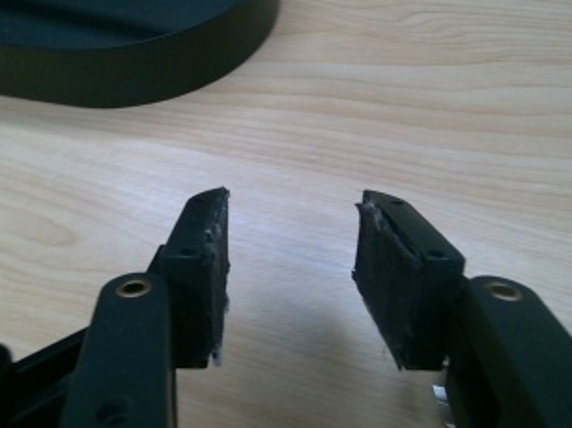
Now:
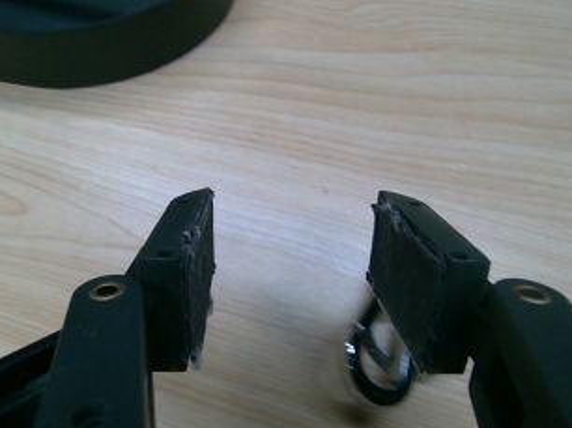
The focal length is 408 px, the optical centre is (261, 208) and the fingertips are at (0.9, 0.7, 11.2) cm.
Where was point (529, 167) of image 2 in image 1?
out of view
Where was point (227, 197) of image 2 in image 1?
[290, 223]
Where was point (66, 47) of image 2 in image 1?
[113, 65]
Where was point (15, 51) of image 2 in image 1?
[59, 70]
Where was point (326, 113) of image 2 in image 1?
[387, 130]
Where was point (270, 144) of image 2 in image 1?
[329, 165]
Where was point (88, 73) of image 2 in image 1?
[134, 92]
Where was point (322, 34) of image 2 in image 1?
[374, 47]
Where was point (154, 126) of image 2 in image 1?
[205, 147]
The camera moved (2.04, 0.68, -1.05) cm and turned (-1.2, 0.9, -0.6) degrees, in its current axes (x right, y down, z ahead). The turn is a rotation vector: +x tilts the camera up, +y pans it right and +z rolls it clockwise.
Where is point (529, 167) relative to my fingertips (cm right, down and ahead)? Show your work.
Same point in image 1: out of view, so can't triangulate
Depth ≈ 15.9 cm
Right of the camera ≈ 10.6 cm
Down from the camera ≈ -1.6 cm
Offset = (right, down, depth) − fingertips = (10.6, -1.6, 15.9) − (0.9, 0.7, 11.2) = (9.7, -2.3, 4.7) cm
Is that point where the fingertips would close? no
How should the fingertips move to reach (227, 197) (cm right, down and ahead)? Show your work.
Same point in image 1: (290, 223)
Lens distortion: small
Without the rotation = (290, 223) rotated by (1.2, -0.9, 0.6) degrees = (283, 215)
Disparity in x = 283 − 227 = 56 px
Pixels from centre = 283 − 261 = 22 px
Depth = (focal length × move right − pixels from centre × move ahead) / disparity = (408 × 2.04 − 22 × (-1.05)) / 56 = (832.32 − (-23.1)) / 56 = 855.42 / 56 = 15.3 cm
Right of the camera = (x − centre x) × depth / focal length = (227 − 261) × 15.3 / 408 = -1.3 cm
Down from the camera = (y − centre y) × depth / focal length = (197 − 208) × 15.3 / 408 = -0.4 cm
Offset = (right, down, depth) − fingertips = (-1.3, -0.4, 15.3) − (0.9, 0.7, 11.2) = (-2.2, -1.1, 4.1) cm
Is that point where the fingertips would close? no
